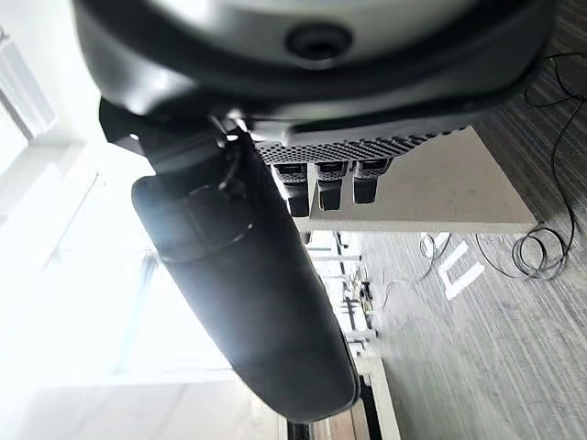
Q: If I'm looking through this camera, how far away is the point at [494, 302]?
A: 96.8 cm
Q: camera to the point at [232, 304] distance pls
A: 6.6 cm
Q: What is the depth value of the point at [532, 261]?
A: 82.7 cm
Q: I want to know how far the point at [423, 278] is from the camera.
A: 141.3 cm
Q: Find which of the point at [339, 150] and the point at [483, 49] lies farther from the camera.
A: The point at [339, 150]
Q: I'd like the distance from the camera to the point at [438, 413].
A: 129.3 cm
